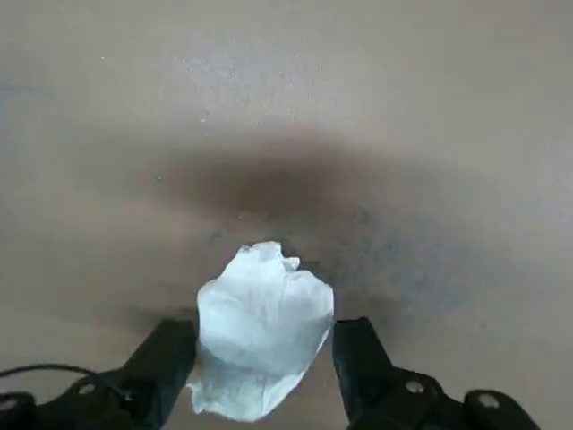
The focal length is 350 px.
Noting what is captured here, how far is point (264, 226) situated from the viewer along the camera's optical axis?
6.08 inches

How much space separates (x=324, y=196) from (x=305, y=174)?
13 mm

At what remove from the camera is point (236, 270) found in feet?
0.46

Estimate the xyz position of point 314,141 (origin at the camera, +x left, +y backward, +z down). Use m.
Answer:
(-0.011, -0.146, -0.033)

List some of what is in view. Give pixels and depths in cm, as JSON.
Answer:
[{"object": "used tissue", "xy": [263, 318], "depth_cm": 13.2}]

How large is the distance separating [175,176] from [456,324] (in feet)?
0.49

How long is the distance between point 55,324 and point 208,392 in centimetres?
8.6

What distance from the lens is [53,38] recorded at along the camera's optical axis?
0.14 meters

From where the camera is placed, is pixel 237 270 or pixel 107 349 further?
pixel 107 349

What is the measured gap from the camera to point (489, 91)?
0.466 feet

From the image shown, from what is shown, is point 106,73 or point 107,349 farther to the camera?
point 107,349

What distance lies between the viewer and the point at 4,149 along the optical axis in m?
0.14

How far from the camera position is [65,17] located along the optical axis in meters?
0.13

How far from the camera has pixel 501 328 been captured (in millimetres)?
168

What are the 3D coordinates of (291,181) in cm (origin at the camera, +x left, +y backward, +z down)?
(-0.1, -15.0, -1.6)

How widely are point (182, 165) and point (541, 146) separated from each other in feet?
0.51

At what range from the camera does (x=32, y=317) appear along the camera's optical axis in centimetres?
16.3
